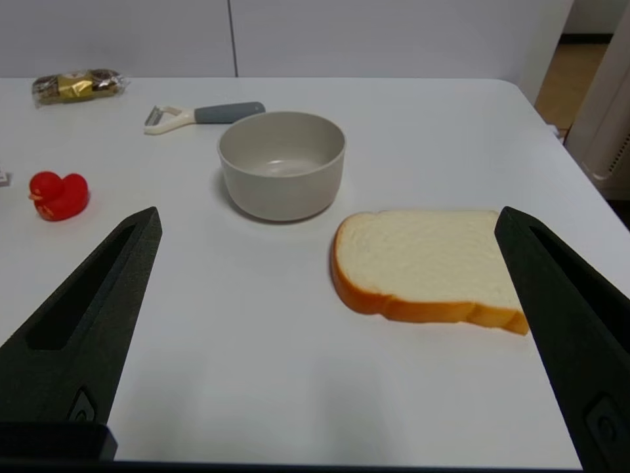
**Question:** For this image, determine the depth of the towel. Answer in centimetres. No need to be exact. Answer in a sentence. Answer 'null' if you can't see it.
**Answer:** null

**Question:** Does point (334,188) or point (351,26) sit farther from the camera? Tell me briefly.
**Answer:** point (351,26)

**Question:** How far is point (312,74) from me, looking through this camera (centimetres)? No need to be exact. Tell me briefly.
**Answer:** Maybe 64 cm.

**Question:** Where in the image do you see the bowl, and how far from the camera (in centimetres)? Answer 'null' if you can't see it.
**Answer:** (282,163), 44 cm

